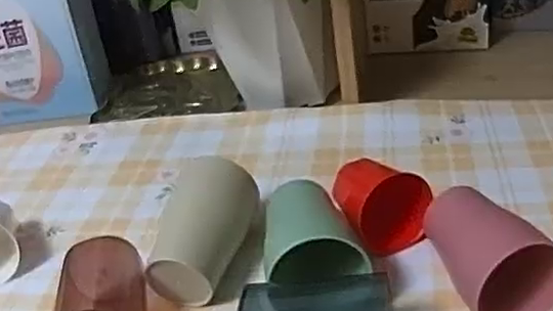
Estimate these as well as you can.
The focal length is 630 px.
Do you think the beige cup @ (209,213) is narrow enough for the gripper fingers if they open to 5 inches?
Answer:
Yes
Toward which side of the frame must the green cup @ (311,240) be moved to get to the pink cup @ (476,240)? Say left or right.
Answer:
Right
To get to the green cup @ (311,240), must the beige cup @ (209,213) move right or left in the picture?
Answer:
Right
